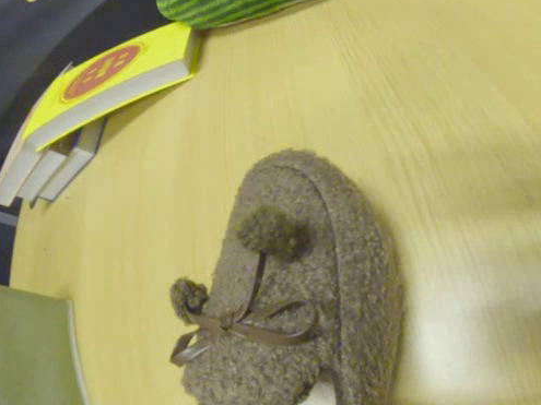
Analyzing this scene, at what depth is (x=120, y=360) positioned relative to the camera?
0.30 meters

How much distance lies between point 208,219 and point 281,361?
0.607 feet

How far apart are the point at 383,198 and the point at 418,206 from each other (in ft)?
0.08

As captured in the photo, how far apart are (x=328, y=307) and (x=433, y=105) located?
17.8 centimetres

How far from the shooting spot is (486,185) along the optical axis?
176mm

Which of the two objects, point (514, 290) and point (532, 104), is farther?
point (532, 104)

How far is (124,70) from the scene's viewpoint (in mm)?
447

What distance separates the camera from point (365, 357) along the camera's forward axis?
0.12 m

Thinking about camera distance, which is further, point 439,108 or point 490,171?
point 439,108

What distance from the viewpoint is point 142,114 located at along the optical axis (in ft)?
1.58

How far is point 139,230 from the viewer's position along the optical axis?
350 mm

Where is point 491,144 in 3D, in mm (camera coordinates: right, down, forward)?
(127, -48, 186)

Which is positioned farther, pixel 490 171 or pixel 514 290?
pixel 490 171

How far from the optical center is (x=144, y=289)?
308mm

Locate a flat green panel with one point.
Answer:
[21, 389]

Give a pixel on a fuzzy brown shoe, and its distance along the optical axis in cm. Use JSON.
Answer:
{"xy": [294, 307], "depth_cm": 13.6}

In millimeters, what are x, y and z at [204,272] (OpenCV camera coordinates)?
(-51, 58, 268)

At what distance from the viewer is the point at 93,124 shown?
559 mm

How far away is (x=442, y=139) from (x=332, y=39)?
7.47 inches
